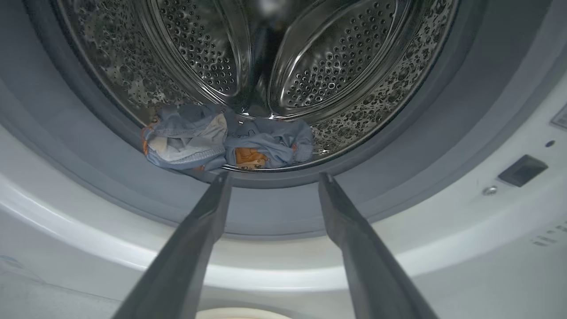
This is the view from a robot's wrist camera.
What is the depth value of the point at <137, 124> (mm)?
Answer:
237
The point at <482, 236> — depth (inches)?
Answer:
6.1
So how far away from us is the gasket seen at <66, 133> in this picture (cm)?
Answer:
18.2
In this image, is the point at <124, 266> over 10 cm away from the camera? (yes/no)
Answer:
yes
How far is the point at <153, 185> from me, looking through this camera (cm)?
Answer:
22.0
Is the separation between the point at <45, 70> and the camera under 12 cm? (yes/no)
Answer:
no
